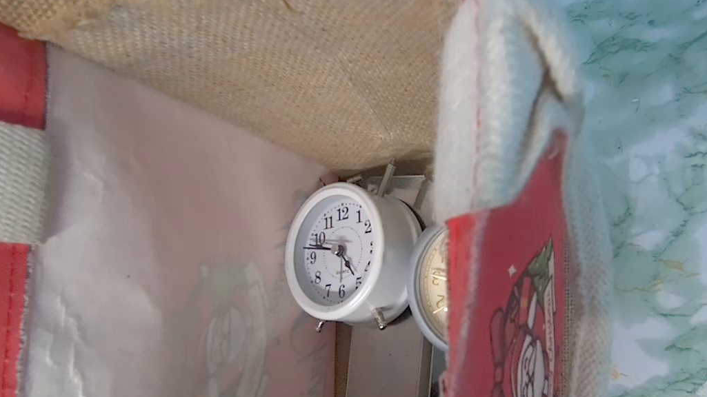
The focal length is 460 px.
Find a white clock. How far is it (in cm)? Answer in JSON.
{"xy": [352, 238], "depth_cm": 29.2}
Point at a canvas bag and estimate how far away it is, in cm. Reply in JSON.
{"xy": [227, 59], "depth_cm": 18.4}
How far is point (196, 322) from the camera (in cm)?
24.2
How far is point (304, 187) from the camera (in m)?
0.316
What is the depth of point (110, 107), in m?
0.190
